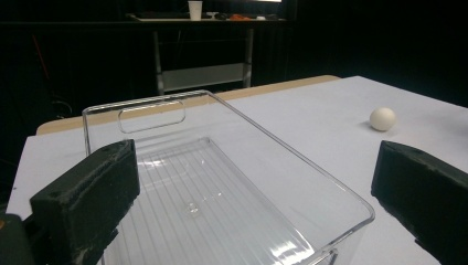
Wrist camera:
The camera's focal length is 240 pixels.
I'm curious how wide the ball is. 4.0 cm
